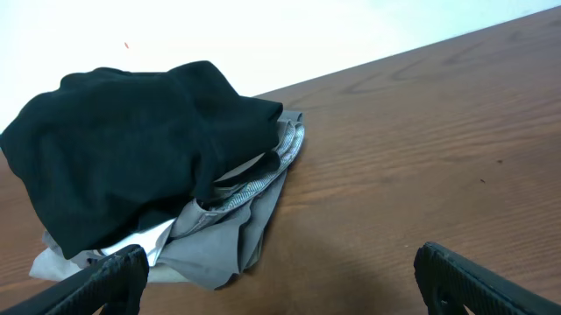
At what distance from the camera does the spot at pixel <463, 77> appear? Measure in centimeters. The camera is separated from the spot at pixel <463, 77> by 46.6 cm.
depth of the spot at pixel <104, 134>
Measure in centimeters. The photo places the spot at pixel <104, 134> at a depth of 21.0 cm.
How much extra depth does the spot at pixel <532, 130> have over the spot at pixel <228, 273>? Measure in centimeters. Taking the spot at pixel <228, 273> as the reference, the spot at pixel <532, 130> is farther away by 9.0 cm.
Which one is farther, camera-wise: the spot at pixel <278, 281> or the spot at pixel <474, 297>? Depth comparison of the spot at pixel <278, 281> and the spot at pixel <474, 297>: the farther is the spot at pixel <278, 281>.
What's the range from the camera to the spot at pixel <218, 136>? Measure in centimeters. In this image, the depth of the spot at pixel <218, 136> is roughly 22.9 cm.
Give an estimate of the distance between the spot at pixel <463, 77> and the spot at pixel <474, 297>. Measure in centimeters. Taking depth into account, the spot at pixel <463, 77> and the spot at pixel <474, 297> are 49.9 cm apart.
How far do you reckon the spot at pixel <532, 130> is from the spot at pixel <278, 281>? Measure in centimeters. The real-world distance between the spot at pixel <532, 130> and the spot at pixel <278, 281> is approximately 34.1 cm.
